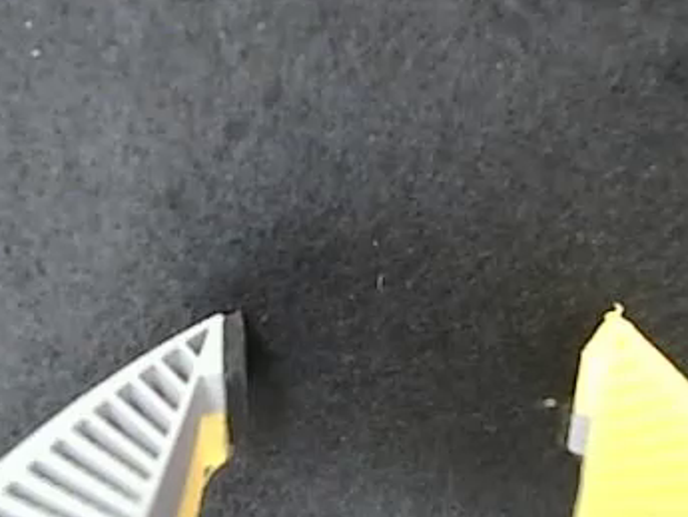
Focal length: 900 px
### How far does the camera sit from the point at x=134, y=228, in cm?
15.2

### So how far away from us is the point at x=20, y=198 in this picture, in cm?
15.2

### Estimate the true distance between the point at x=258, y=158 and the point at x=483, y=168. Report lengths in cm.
3.7

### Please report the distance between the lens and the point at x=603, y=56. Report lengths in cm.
14.1

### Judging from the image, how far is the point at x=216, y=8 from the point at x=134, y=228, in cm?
3.9

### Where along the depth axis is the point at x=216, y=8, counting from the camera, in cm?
14.4

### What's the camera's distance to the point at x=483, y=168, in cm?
14.6

